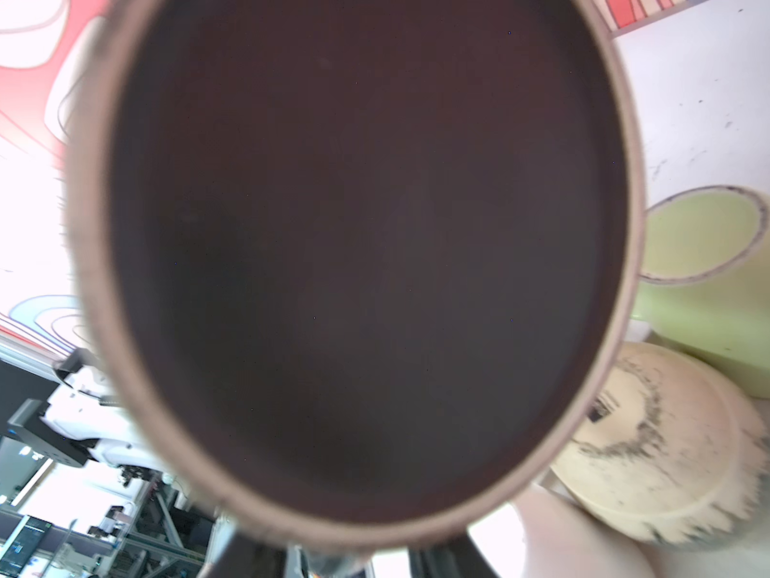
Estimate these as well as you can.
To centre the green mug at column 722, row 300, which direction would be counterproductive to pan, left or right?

left

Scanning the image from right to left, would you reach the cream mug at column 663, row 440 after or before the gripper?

before

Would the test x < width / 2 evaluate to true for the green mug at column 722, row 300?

no

